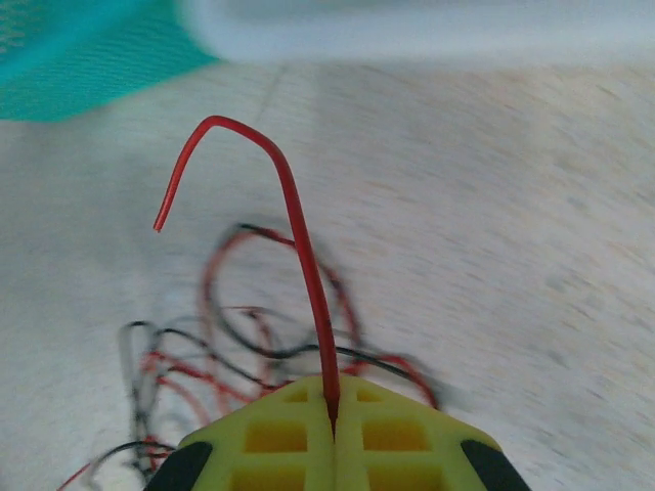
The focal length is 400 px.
Between the spot at pixel column 190, row 423 and the spot at pixel column 583, row 371, the more distant from the lens is the spot at pixel column 190, row 423.
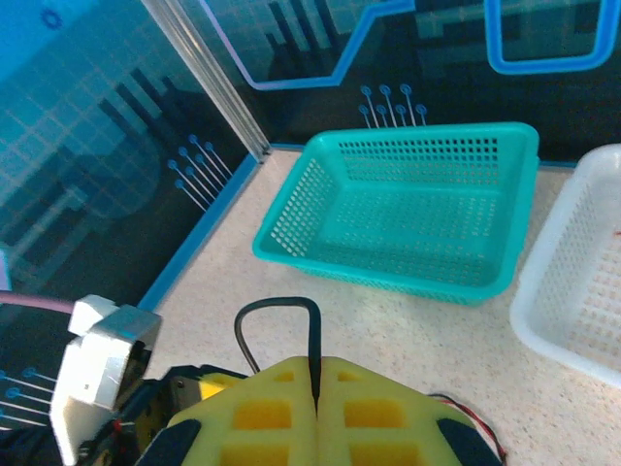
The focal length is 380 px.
Between the spot at pixel column 553, row 268 and the spot at pixel column 509, row 88, the more distant from the lens is the spot at pixel column 509, row 88.
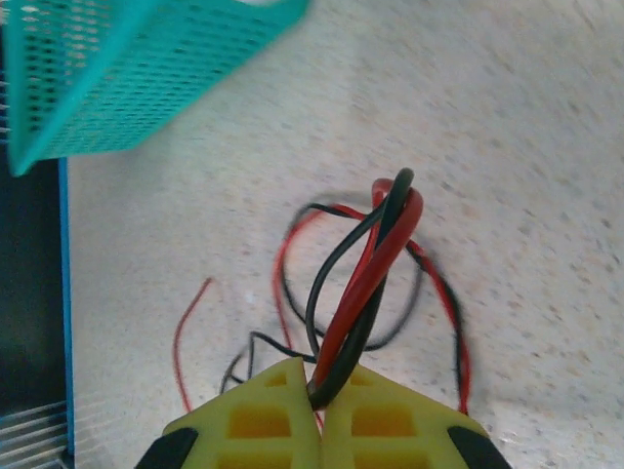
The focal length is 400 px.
Between the spot at pixel column 402, row 37 and the spot at pixel column 72, row 115, the more distant from the lens is the spot at pixel column 72, row 115.
